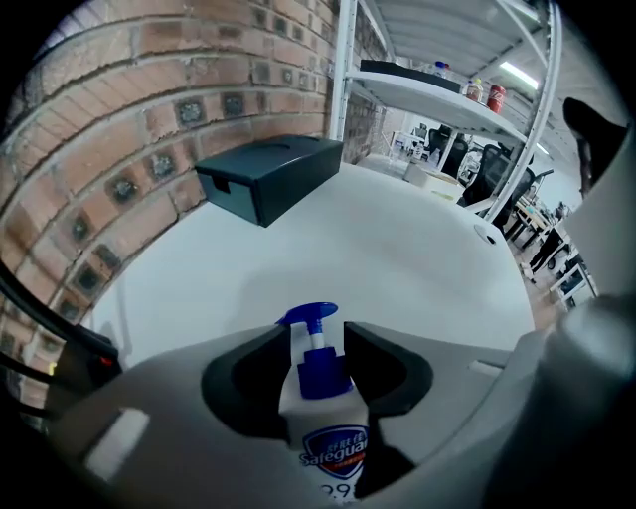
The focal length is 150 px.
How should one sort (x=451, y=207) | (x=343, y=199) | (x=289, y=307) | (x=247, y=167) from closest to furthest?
(x=289, y=307) < (x=247, y=167) < (x=343, y=199) < (x=451, y=207)

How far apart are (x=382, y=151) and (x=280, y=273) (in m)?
1.45

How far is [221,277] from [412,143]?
1.33 meters

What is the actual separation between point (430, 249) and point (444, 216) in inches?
5.16

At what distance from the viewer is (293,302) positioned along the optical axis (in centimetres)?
12.7

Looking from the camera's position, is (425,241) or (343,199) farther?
(343,199)

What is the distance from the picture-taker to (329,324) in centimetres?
11.7

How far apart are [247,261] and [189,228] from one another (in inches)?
4.99

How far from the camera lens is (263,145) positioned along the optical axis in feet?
0.74

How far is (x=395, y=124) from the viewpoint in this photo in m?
0.96

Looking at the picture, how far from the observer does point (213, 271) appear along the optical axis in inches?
5.52

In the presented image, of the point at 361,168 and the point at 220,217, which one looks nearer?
the point at 220,217

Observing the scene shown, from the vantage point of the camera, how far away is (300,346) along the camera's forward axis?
105mm

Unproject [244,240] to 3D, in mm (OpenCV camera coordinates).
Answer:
(-88, -14, 171)

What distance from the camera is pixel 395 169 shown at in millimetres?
853

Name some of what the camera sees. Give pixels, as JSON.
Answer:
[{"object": "white soap bottle", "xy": [320, 422]}]

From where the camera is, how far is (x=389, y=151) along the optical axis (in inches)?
42.24

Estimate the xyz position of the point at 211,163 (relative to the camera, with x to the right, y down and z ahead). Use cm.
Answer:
(-15.3, -12.7, 17.1)
